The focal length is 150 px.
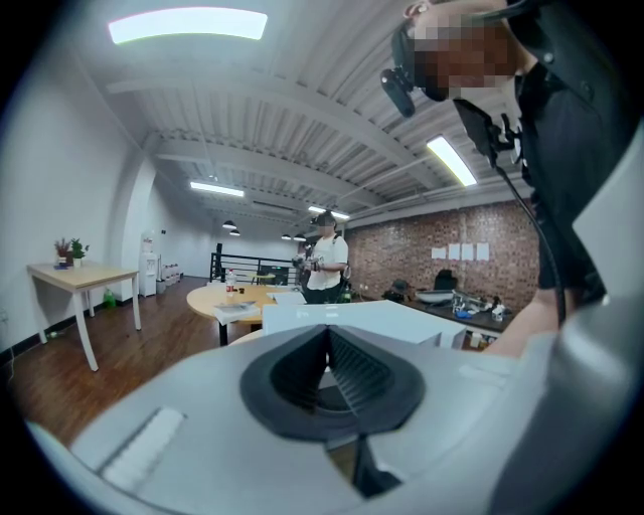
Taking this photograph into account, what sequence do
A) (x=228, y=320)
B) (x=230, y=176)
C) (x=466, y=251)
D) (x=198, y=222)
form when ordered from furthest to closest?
(x=198, y=222), (x=230, y=176), (x=466, y=251), (x=228, y=320)

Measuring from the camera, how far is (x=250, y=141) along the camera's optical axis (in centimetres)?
206.0

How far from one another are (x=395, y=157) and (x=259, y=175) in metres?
2.92

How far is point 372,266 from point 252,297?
361.9cm

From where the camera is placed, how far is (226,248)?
457.3 centimetres

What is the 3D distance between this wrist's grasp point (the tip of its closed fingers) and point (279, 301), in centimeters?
119.5

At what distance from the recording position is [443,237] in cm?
261.8

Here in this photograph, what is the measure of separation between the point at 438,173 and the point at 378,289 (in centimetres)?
306.9

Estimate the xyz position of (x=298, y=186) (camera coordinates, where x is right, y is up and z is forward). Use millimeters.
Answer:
(-659, 1666, 3712)

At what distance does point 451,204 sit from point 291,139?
3197 mm

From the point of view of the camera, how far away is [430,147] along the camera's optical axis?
117.7cm

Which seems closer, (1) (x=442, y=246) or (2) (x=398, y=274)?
(1) (x=442, y=246)

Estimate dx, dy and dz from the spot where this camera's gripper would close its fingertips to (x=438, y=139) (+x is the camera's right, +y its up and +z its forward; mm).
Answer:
(1080, 1123, 937)

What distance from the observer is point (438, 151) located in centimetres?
119.1

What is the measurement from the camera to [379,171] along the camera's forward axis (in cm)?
272.2

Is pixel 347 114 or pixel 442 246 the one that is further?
pixel 442 246

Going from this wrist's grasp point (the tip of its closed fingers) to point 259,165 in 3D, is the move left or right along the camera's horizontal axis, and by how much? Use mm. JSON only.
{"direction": "left", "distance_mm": 1174}

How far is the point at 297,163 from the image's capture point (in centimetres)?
271.4

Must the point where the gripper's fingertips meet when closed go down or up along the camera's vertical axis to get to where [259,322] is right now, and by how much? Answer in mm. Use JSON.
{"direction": "down", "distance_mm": 389}

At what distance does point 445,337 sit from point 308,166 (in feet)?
10.53

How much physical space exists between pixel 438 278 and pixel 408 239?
3.844 ft

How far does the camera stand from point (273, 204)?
452.3cm

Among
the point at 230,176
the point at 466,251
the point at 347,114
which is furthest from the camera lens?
the point at 230,176

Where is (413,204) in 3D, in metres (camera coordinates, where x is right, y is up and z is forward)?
(2.047, 1.073, 3.137)

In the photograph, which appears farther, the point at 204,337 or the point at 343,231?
the point at 343,231

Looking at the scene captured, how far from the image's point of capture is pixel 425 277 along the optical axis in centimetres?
288.0

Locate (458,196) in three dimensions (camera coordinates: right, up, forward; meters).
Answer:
(2.642, 1.077, 2.327)
